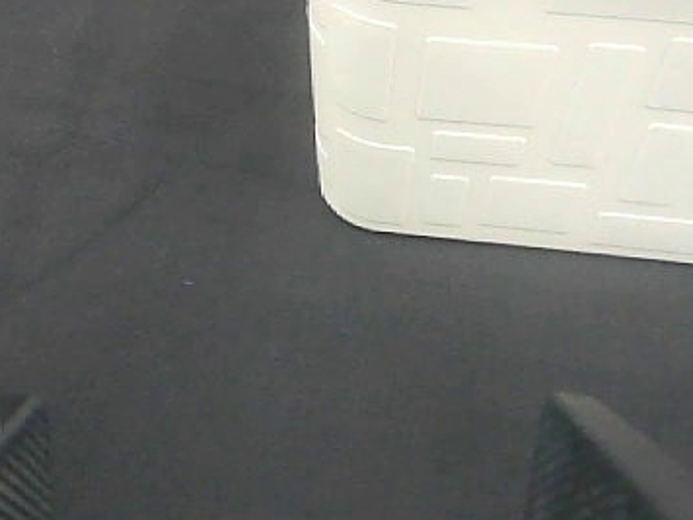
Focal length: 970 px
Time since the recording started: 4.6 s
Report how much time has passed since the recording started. 4.6 s
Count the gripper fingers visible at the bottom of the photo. There are two gripper fingers visible.
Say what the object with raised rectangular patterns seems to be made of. It seems to be made of plastic.
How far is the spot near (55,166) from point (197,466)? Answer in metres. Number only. 0.180
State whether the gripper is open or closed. The gripper is open.
